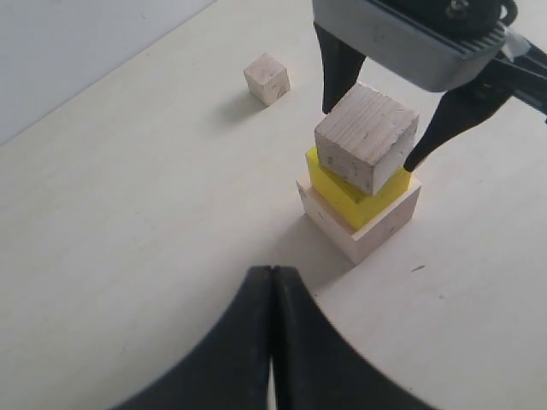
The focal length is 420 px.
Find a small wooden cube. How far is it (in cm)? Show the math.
Pixel: (267, 79)
Edges: (253, 61), (281, 97)
Apparent size = sqrt((281 - 253)^2 + (97 - 61)^2) = 46 px
Physical size ≈ 5.6 cm
Distance = focal length * physical size / apparent size = 420 * 5.6 / 46 = 51.1 cm
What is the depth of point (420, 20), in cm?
17.6
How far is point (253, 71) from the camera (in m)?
0.519
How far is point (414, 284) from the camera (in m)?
0.410
